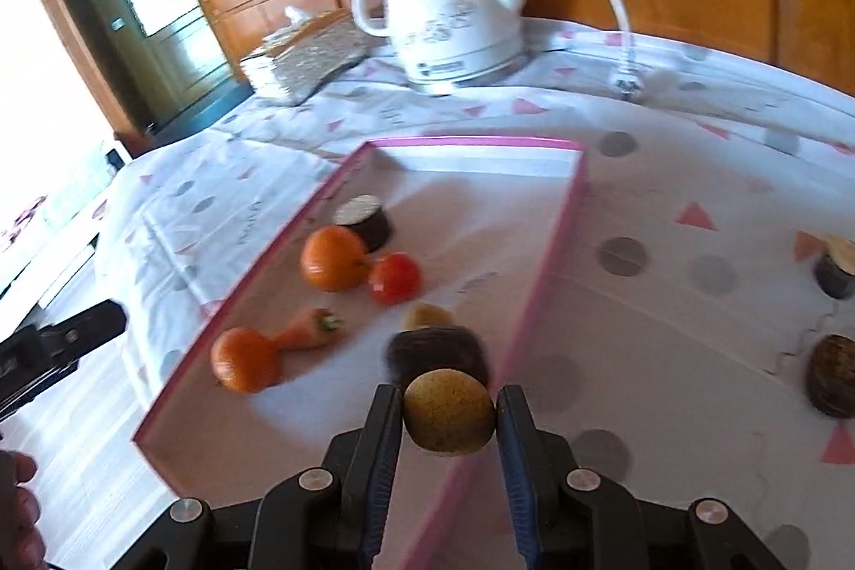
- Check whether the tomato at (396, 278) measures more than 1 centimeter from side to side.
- Yes
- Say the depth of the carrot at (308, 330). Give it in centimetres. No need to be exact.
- 24 centimeters
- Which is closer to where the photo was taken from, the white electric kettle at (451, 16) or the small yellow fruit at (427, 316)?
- The small yellow fruit
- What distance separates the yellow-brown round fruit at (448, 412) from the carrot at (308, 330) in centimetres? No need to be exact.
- 15 centimeters
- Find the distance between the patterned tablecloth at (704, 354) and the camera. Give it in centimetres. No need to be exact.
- 19 centimeters
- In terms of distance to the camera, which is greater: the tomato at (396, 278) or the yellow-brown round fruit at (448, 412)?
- The tomato
